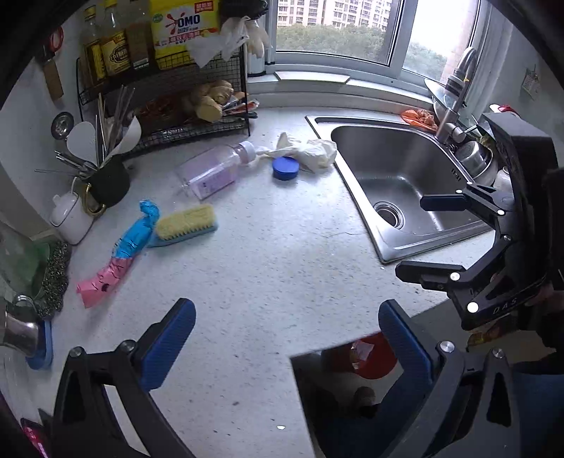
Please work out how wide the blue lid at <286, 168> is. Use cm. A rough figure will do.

It's about 5 cm across.

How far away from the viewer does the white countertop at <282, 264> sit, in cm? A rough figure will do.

28 cm from the camera.

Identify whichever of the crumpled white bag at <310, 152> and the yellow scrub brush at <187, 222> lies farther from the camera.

The crumpled white bag lies farther out.

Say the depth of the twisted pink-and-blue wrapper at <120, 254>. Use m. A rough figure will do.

The twisted pink-and-blue wrapper at <120, 254> sits about 0.24 m away.

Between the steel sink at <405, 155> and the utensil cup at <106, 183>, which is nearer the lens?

Looks like the utensil cup.

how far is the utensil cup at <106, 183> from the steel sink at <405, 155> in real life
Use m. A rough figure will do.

About 0.80 m.

